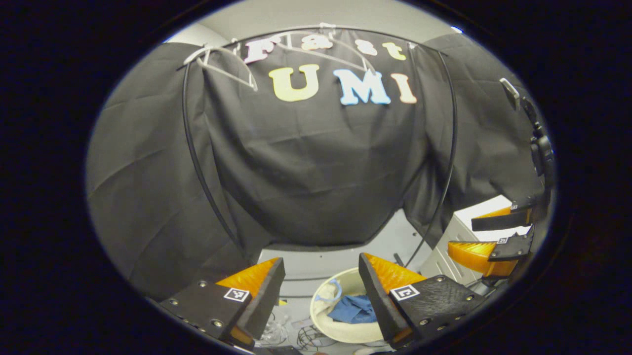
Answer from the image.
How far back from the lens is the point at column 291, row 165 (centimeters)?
89.8cm
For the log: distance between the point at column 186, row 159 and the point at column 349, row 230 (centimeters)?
124.6cm
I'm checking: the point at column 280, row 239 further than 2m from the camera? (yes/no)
no
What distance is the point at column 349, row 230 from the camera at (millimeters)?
1115mm
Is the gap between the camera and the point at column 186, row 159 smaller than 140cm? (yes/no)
yes
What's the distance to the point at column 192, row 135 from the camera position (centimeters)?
73.3cm
